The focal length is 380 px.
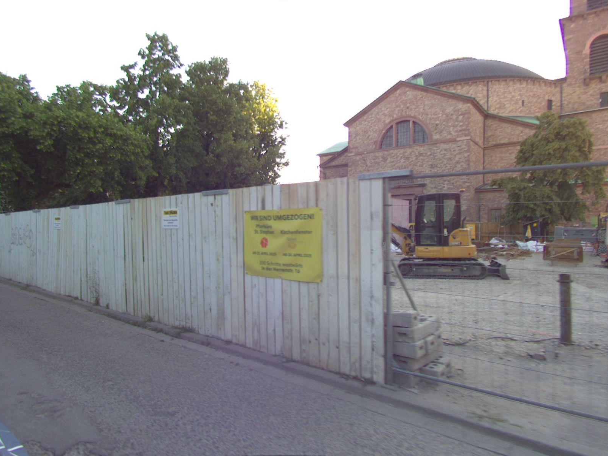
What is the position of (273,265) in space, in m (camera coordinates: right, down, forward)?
(-0.35, 0.42, 4.43)

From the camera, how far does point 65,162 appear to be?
19.4 m

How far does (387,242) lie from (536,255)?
23082 millimetres

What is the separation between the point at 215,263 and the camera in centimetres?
514

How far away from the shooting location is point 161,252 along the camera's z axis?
5873 mm

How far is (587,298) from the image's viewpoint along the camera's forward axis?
808cm

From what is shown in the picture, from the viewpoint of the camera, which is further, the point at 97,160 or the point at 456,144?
the point at 456,144

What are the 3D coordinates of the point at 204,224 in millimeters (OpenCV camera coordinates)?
(-1394, -52, 5232)

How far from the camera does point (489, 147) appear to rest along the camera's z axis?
159 feet

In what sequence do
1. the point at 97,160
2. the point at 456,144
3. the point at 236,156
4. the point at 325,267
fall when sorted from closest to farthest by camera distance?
the point at 325,267
the point at 97,160
the point at 236,156
the point at 456,144

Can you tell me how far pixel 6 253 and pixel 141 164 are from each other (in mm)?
11126

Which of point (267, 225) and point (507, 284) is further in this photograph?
point (507, 284)

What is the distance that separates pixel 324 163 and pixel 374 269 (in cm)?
7172

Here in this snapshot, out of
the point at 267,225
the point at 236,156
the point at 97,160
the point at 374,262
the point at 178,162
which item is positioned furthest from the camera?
the point at 236,156

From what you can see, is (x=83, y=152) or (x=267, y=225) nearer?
(x=267, y=225)

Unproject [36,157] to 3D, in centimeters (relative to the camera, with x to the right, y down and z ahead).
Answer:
(-1469, -379, 2008)

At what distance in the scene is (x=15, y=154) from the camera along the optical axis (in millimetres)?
16965

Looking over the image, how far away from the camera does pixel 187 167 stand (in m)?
26.5

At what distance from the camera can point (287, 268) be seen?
14.2 ft

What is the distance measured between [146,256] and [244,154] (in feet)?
73.2

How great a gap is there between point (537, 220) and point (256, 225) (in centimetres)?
3819

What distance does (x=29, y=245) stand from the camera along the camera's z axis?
10055 millimetres

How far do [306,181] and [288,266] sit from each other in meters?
0.96
